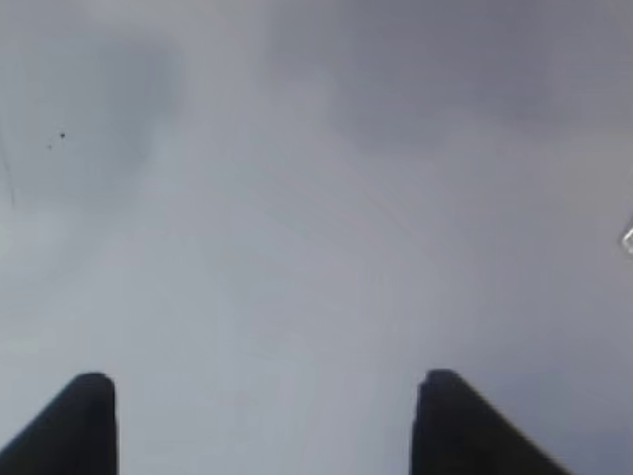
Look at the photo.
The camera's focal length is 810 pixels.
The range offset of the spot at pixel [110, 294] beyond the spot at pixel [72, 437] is 13.5 cm.
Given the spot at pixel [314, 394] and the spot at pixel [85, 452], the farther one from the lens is the spot at pixel [314, 394].
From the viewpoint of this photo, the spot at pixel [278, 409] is 24.7 cm away.
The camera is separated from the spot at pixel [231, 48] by 22.5 cm.
